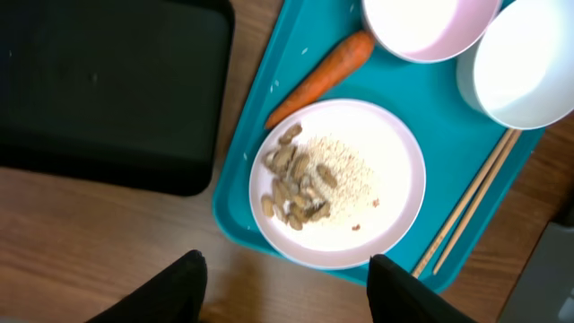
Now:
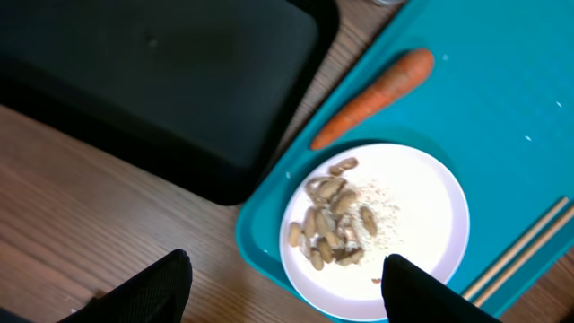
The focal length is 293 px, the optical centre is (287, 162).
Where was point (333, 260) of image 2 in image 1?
[309, 220]
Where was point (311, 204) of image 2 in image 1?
[273, 175]
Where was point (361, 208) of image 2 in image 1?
[317, 167]
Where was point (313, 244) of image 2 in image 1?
[287, 210]
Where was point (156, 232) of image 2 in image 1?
[153, 236]
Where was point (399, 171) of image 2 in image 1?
[342, 124]
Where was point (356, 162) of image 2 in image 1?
[300, 128]
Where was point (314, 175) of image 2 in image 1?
[267, 149]
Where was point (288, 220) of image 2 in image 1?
[257, 195]
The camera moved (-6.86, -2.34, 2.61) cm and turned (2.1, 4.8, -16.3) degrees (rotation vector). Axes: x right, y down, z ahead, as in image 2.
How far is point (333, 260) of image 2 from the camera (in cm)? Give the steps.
Match in image 1: (309, 220)
Lens distortion: small
Corrected for the turn = (309, 220) rotated by (-2.1, -4.8, 16.3) degrees = (266, 231)
Parallax in x = 266 - 333 = -67 px
Pixels from centre = 266 - 287 = -21 px
Depth = (focal length * move right - pixels from centre * move ahead) / parallax = (293 * (-6.86) - (-21) * 2.61) / (-67) = (-2009.98 - (-54.81)) / (-67) = -1955.17 / (-67) = 29.2 cm
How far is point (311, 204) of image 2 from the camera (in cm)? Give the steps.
Match in image 1: (273, 175)
Lens distortion: small
Corrected for the turn = (273, 175) rotated by (-2.1, -4.8, 16.3) degrees = (244, 178)
Parallax in x = 244 - 311 = -67 px
Pixels from centre = 244 - 287 = -43 px
Depth = (focal length * move right - pixels from centre * move ahead) / parallax = (293 * (-6.86) - (-43) * 2.61) / (-67) = (-2009.98 - (-112.23)) / (-67) = -1897.75 / (-67) = 28.3 cm
